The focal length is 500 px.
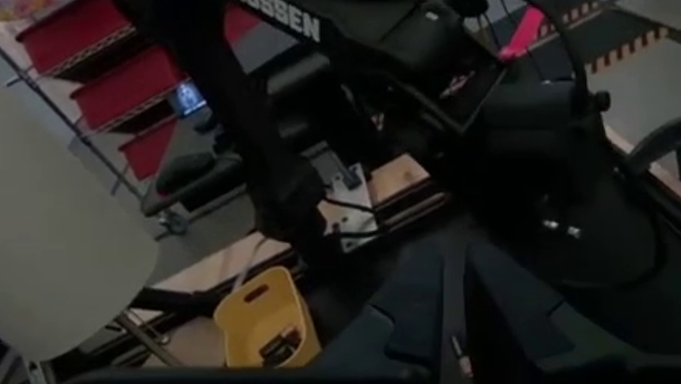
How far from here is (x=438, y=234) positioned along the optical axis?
24.03 inches

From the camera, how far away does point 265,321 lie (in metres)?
0.626

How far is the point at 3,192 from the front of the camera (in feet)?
1.447

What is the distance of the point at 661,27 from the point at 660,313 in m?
2.291

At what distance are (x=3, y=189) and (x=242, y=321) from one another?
0.949 feet

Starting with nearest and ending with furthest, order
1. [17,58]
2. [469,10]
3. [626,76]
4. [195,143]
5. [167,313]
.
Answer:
[167,313]
[469,10]
[195,143]
[626,76]
[17,58]

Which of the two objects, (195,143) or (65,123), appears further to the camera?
(65,123)

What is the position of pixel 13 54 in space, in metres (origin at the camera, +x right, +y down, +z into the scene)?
(-1.480, -0.626, 2.416)

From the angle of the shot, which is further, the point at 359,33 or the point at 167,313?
the point at 167,313

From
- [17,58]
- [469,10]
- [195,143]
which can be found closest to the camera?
[469,10]

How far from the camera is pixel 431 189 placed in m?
0.673

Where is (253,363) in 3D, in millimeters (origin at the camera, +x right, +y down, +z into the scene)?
(-97, 192, 584)

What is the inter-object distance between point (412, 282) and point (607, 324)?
41.1 cm

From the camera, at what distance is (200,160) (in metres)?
0.971

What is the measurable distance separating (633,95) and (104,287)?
2.040 m

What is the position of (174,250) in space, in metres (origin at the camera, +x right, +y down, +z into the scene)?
(-0.874, 0.307, 2.782)

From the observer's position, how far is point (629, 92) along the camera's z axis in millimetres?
1929

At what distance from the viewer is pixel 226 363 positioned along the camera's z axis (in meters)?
0.573

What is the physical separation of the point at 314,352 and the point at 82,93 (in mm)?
2449

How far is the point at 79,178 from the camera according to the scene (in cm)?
49.6

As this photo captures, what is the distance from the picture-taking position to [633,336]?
1.297 ft

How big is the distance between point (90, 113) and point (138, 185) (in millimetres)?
568

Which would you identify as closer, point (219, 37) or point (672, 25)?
point (219, 37)
